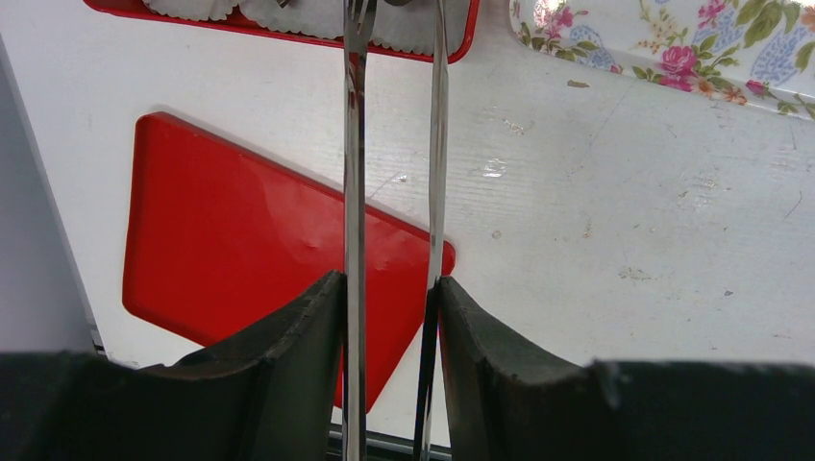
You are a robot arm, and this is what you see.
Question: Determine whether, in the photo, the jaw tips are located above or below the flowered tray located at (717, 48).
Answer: below

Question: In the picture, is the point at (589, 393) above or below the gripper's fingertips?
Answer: below

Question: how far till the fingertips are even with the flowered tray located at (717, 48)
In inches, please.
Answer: 5.5

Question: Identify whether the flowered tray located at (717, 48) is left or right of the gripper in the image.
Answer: right

